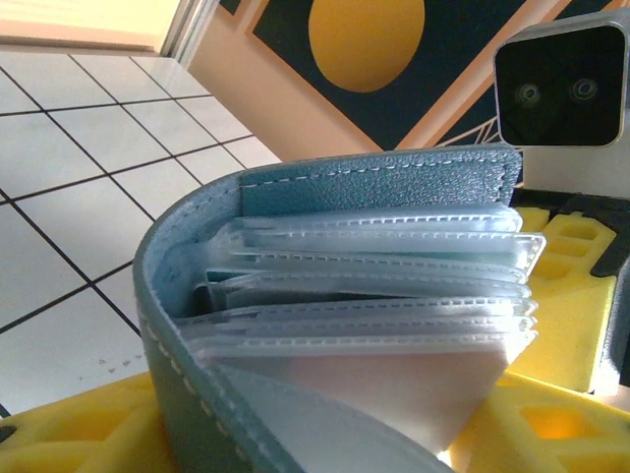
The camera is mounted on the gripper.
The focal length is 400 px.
ok so the point at <437, 381> and the point at <279, 112>, which one is further away from the camera in this shot
[A] the point at <279, 112>
[B] the point at <437, 381>
A
Guess how far the point at <510, 171> is from the lens.
[A] 0.079 metres
[B] 0.327 metres
[C] 0.160 metres
A
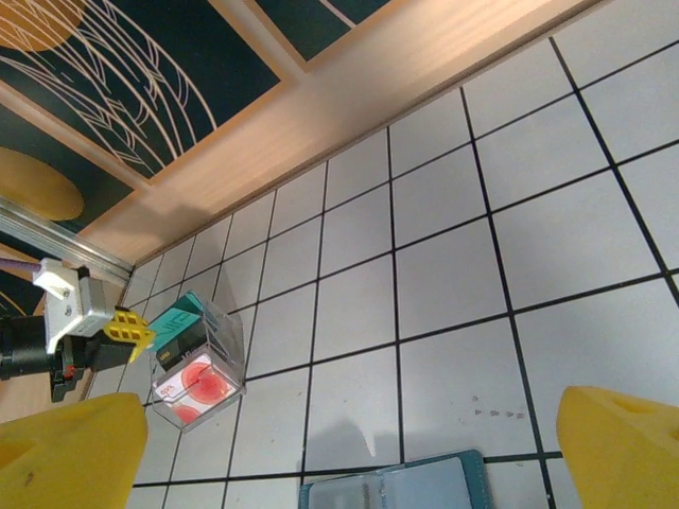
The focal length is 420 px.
ok so the point at <167, 470> and the point at <195, 227>, which one is further away from the camera in this shot
[A] the point at <195, 227>
[B] the point at <167, 470>
A
Guess how far the point at <214, 198> is from the lens.
[A] 0.722 metres
[B] 0.335 metres
[C] 0.155 metres
A
